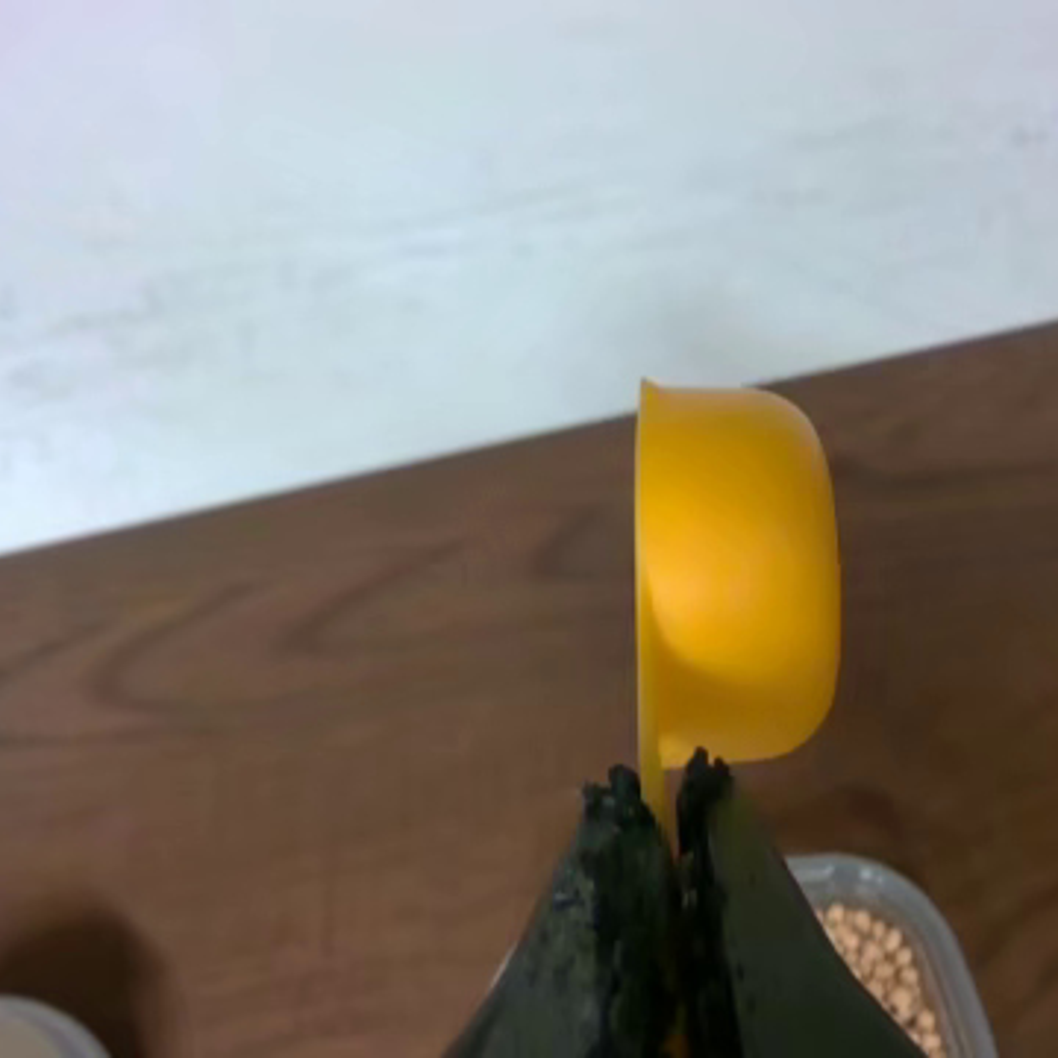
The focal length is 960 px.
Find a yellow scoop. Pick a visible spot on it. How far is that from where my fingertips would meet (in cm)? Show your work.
Where the fingertips would meet: pixel (635, 874), depth ≈ 9.5 cm
Yellow scoop: pixel (736, 509), depth ≈ 10.2 cm
Forward = object depth − fingertip depth = 10.2 − 9.5 = 0.7 cm
Right of the fingertips ≈ 1.1 cm
Down from the fingertips ≈ -3.6 cm
Distance = √(forward² + right² + down²) = √(0.7² + 1.1² + (-3.6)²) = 3.8 cm
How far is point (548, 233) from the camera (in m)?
0.462
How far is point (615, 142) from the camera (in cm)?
43.2
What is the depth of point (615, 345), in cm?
52.4
